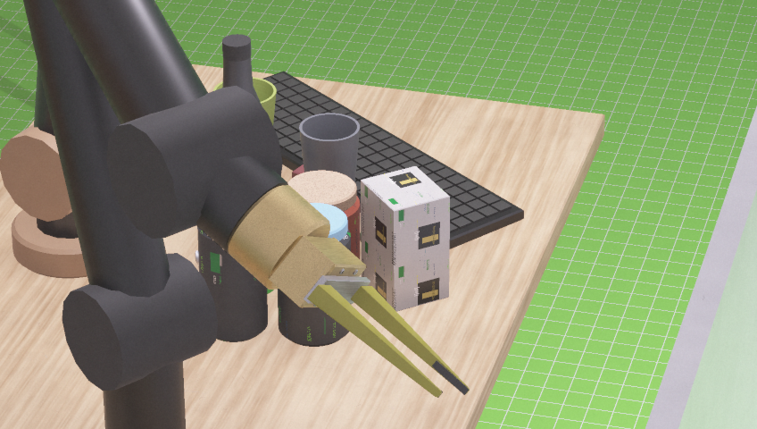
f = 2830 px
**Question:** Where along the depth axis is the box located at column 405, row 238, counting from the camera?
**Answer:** The box located at column 405, row 238 is at a depth of 287 centimeters.

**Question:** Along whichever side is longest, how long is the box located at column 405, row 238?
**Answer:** At its longest, the box located at column 405, row 238 measures roughly 14 centimeters.

